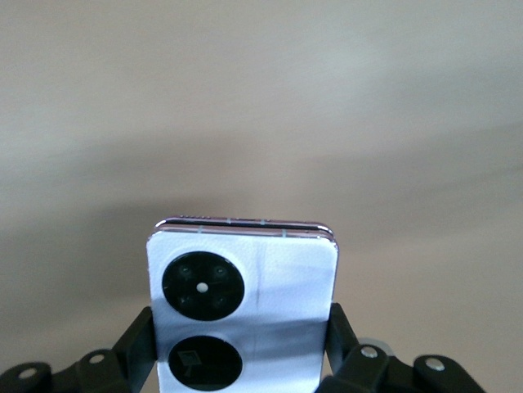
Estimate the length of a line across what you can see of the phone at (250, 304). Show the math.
Real span ≈ 7.1 cm
Edge pixels: (151, 304), (330, 304)
Apparent span = 330 − 151 = 179 px
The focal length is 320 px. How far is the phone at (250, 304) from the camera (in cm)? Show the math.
Depth = focal length × real span / apparent span = 320 × 7.1 / 179 = 12.7 cm
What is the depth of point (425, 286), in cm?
32.0
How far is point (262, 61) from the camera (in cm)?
25.3
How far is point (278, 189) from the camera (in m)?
0.281
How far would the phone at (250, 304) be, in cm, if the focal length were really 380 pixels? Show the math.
Depth = focal length × real span / apparent span = 380 × 7.1 / 179 = 15.1 cm
